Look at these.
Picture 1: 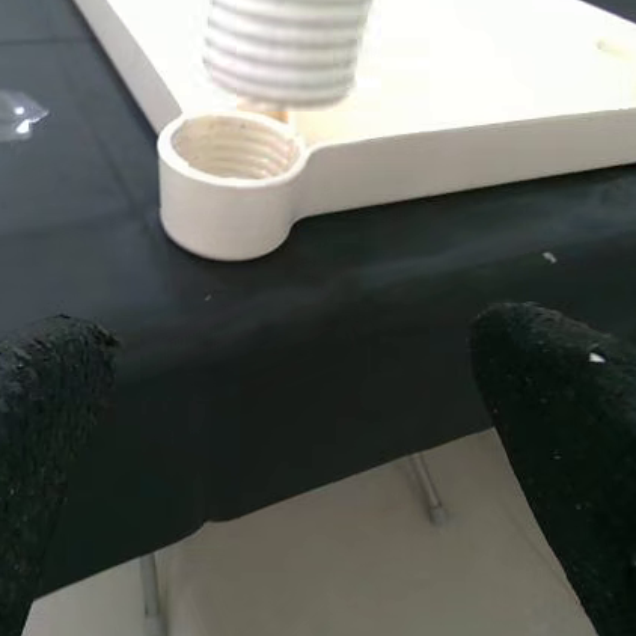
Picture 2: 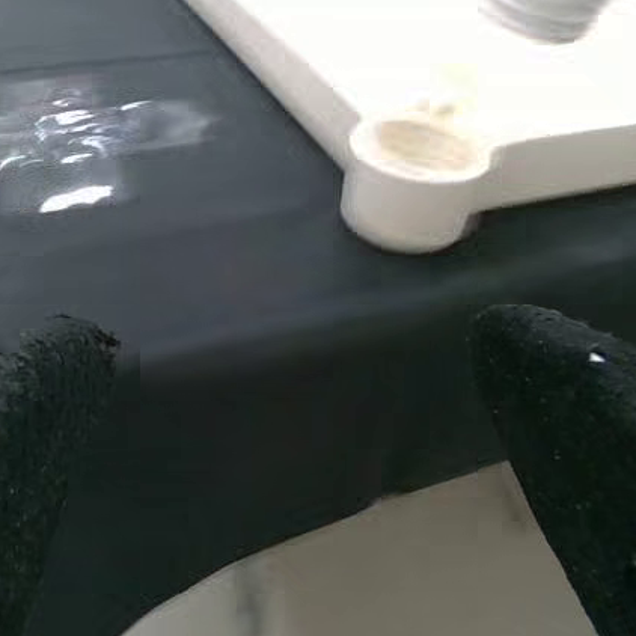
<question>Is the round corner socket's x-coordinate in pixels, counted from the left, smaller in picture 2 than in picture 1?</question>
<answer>no</answer>
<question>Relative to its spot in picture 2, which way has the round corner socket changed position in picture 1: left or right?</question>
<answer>left</answer>
